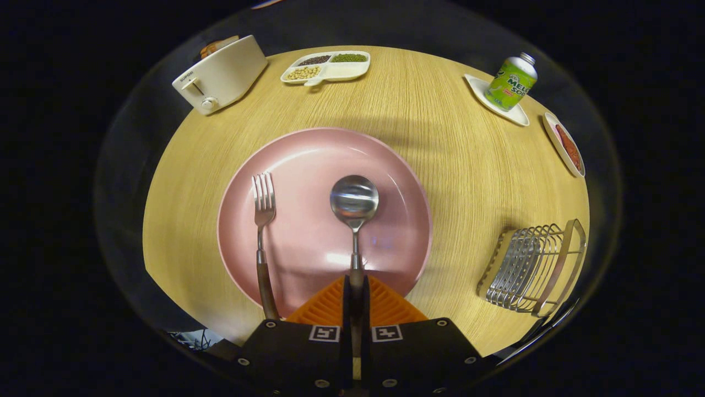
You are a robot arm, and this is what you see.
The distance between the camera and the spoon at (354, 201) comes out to 16 centimeters.
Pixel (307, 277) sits 16 centimeters from the camera.
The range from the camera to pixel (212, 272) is 17 centimeters.
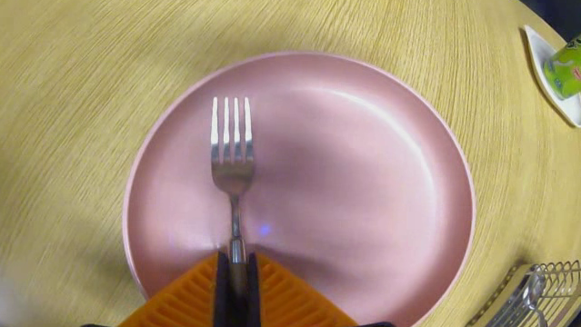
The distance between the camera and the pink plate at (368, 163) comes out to 18 centimeters.
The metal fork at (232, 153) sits 16 centimeters from the camera.
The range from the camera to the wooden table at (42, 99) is 16 centimeters.
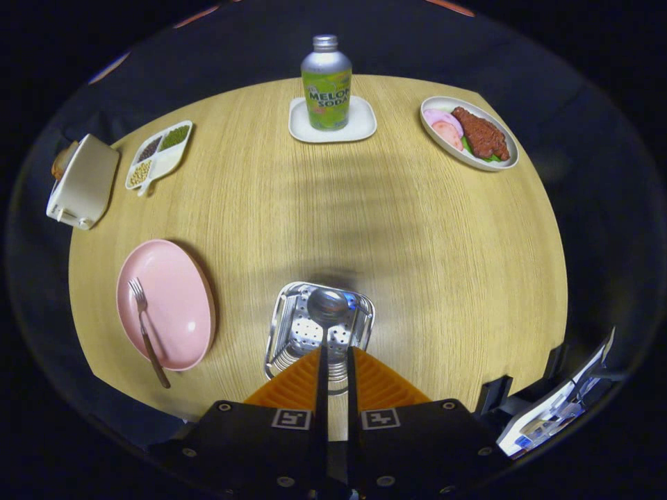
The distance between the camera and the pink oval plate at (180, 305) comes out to 25 centimeters.
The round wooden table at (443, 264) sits 27 centimeters from the camera.
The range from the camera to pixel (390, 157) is 30 centimeters.
